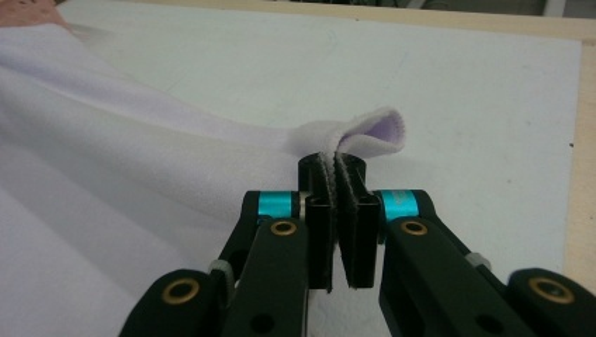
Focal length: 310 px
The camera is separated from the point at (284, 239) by 7 cm.
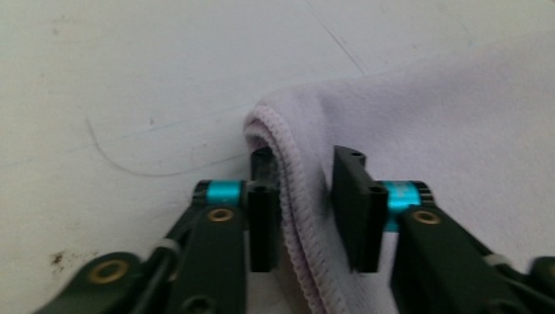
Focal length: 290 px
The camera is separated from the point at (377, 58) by 18 cm.
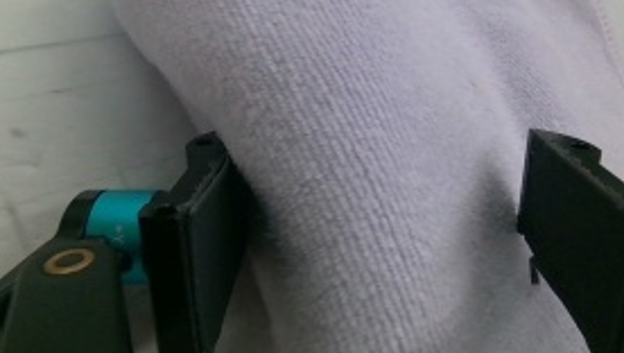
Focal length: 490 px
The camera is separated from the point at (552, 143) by 9 cm.
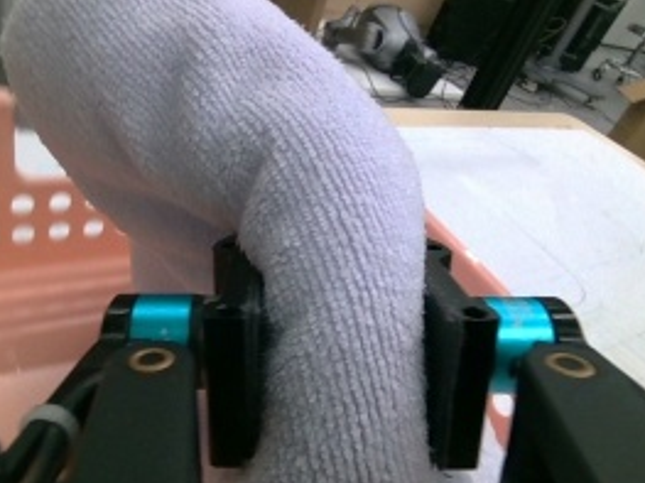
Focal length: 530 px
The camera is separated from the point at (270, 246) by 8 cm.
